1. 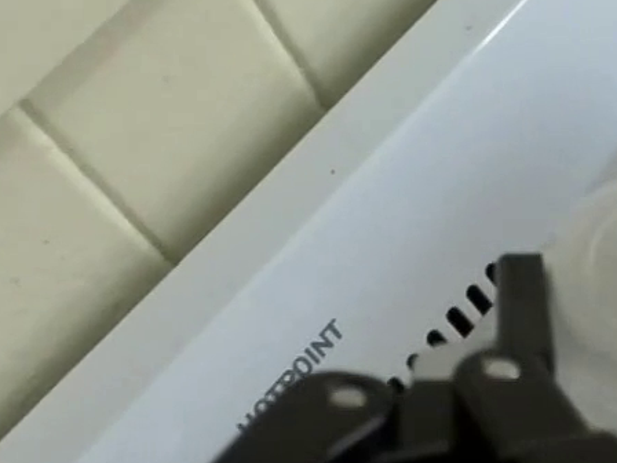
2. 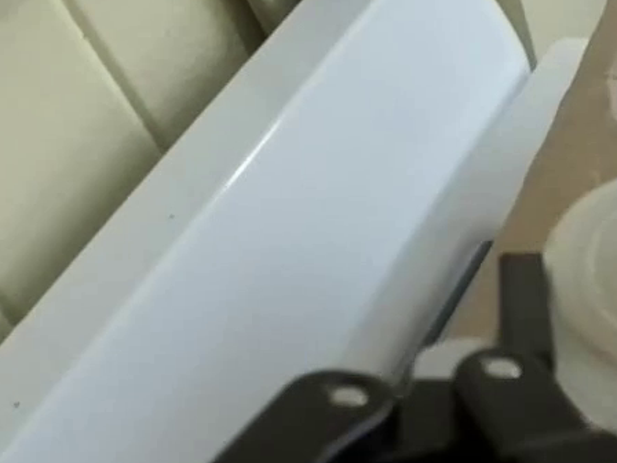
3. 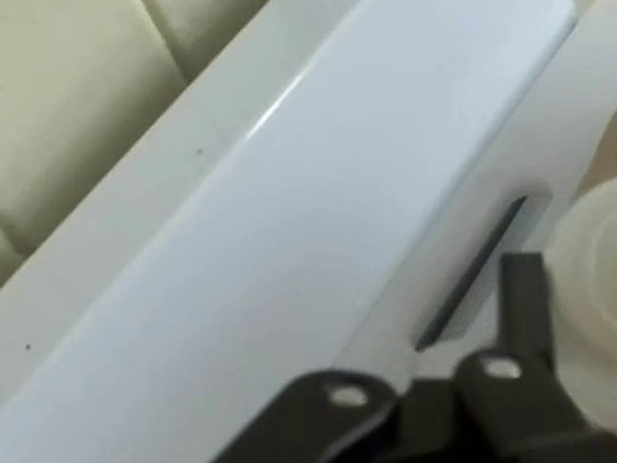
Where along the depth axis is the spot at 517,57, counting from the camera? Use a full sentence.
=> The distance between the lens and the spot at 517,57 is 38.4 cm.
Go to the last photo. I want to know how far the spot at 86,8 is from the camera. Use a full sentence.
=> The spot at 86,8 is at a depth of 32.7 cm.
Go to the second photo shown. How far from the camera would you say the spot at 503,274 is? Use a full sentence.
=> The spot at 503,274 sits 15.1 cm from the camera.
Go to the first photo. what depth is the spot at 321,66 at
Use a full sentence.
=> From where the picture was taken, the spot at 321,66 is about 38.4 cm away.
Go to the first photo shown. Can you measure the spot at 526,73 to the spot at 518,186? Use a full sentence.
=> Going straight from the spot at 526,73 to the spot at 518,186 covers 4.2 cm.
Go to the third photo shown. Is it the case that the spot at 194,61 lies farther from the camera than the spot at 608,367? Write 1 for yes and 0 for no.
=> 1
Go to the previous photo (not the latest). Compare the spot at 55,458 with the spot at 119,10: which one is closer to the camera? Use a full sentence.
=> Between the spot at 55,458 and the spot at 119,10, the one more in the foreground is the spot at 55,458.
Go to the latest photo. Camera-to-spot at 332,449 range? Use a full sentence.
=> The camera's distance to the spot at 332,449 comes out to 10.8 cm.
